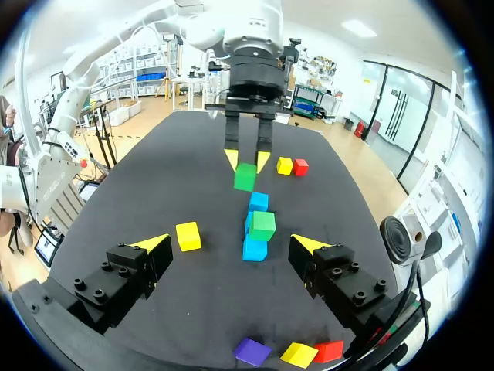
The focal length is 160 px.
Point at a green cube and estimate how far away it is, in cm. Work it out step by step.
Location: (263, 224)
Edge pixels: (249, 226), (275, 226)
Size in the image = 275 − 249 = 26 px
True size ≈ 3.3 cm
Distance = focal length × true size / size in the image = 160 × 3.3 / 26 = 20.3 cm
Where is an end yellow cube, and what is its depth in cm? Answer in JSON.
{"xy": [285, 164], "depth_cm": 37.7}
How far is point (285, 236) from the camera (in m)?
0.26
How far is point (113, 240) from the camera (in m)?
0.20
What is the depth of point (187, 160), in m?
0.39
